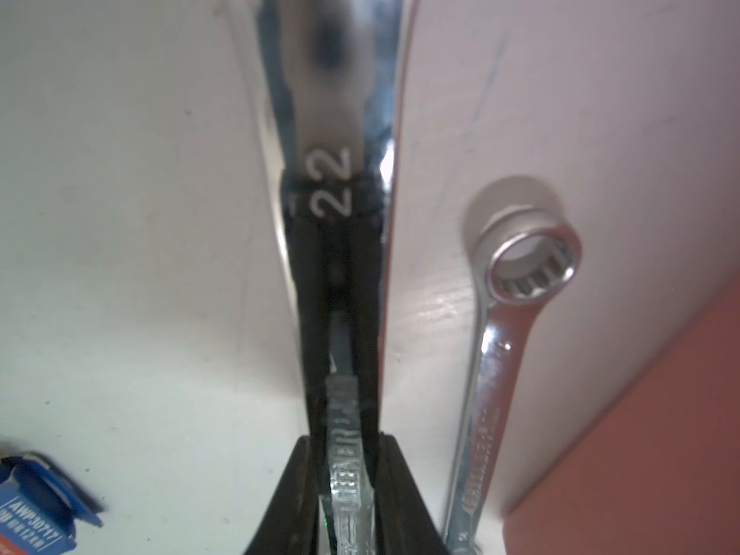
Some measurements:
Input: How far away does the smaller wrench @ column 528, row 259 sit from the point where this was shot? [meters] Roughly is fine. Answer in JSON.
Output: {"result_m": 0.08}
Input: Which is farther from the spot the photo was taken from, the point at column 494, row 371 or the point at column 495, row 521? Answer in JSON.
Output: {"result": "point at column 495, row 521"}
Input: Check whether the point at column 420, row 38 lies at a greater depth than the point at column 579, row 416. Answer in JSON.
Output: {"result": false}
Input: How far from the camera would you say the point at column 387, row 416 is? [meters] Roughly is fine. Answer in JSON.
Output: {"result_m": 0.11}
